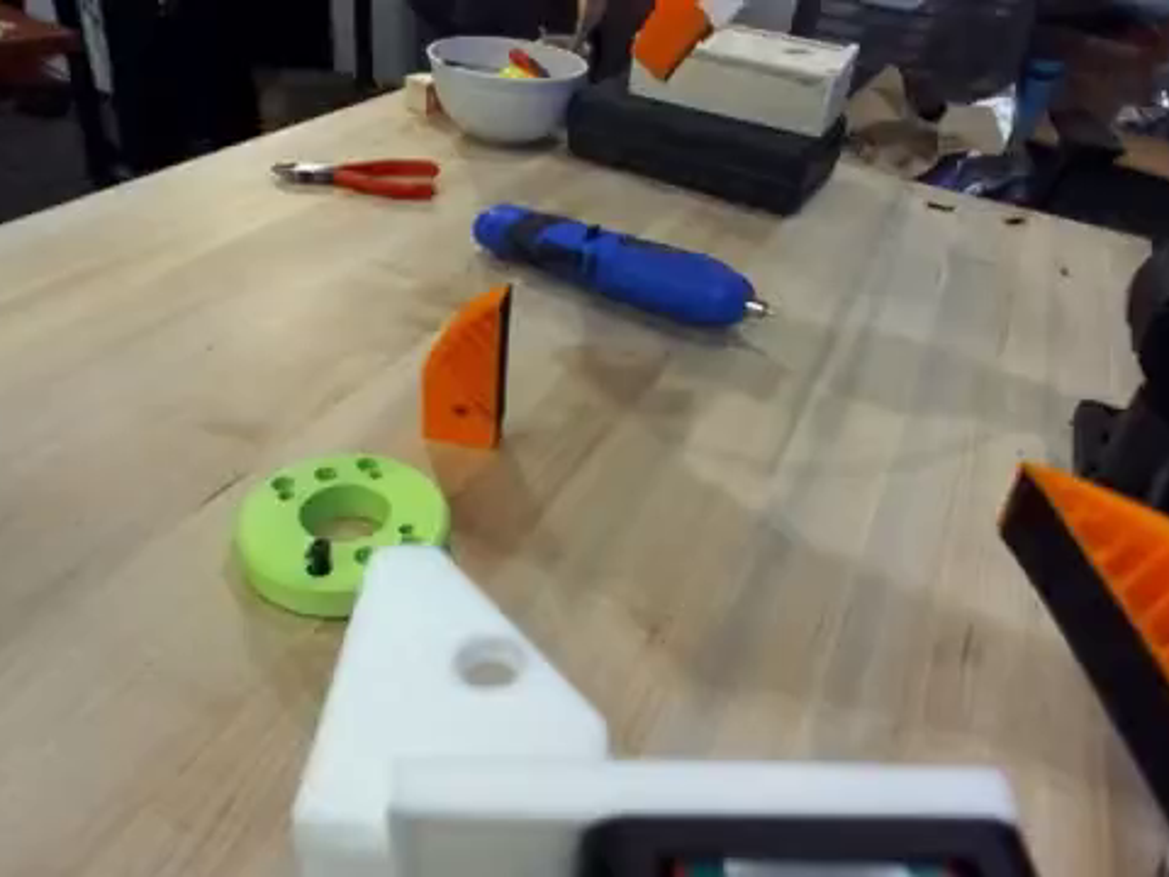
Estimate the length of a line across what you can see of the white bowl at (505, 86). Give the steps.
Real size ≈ 12.9 cm
Edges: (434, 91), (573, 91)
Size in pixels = 573 - 434 = 139 px
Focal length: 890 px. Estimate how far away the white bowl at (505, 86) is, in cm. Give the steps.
Depth = focal length · real size / size in pixels = 890 · 12.9 / 139 = 82.6 cm
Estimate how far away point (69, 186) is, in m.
2.800
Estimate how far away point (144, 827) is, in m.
0.285
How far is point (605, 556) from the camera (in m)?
0.411
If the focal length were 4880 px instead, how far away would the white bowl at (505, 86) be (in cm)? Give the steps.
Depth = focal length · real size / size in pixels = 4880 · 12.9 / 139 = 452.9 cm
